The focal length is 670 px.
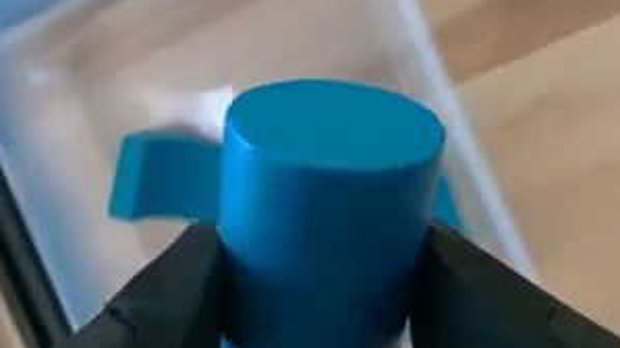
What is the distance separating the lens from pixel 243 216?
9.4 centimetres

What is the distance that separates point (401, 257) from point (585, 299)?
173mm

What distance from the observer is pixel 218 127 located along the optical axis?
254mm

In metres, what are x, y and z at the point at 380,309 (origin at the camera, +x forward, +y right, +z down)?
(0.098, 0.010, 0.019)

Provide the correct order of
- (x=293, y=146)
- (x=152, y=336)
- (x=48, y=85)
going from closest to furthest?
(x=152, y=336)
(x=293, y=146)
(x=48, y=85)

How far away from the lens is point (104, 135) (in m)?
0.261

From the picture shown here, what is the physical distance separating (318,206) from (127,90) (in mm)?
188

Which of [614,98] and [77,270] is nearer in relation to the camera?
[614,98]

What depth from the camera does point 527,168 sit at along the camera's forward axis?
24.0 centimetres

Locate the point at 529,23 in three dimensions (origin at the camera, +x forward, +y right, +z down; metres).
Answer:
(0.233, 0.074, -0.052)

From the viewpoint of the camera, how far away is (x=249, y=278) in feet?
0.316

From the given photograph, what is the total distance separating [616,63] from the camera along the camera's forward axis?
23.2 centimetres

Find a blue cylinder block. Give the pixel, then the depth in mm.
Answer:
(310,278), 93 mm

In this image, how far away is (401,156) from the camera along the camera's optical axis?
9.1 cm

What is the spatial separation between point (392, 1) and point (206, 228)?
161 millimetres

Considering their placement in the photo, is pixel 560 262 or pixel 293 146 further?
pixel 560 262

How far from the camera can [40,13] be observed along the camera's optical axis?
25.1 cm
